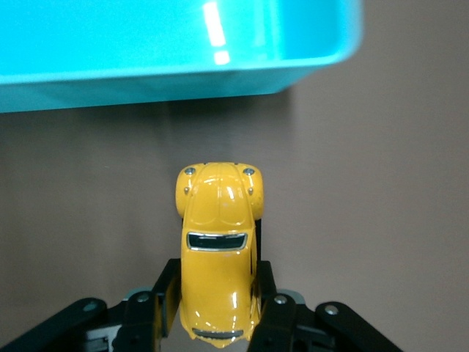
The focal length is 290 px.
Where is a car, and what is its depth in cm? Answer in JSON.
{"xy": [219, 219], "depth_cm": 14.4}
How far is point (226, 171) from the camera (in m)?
0.15
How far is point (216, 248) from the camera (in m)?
0.14
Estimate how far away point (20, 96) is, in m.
0.16
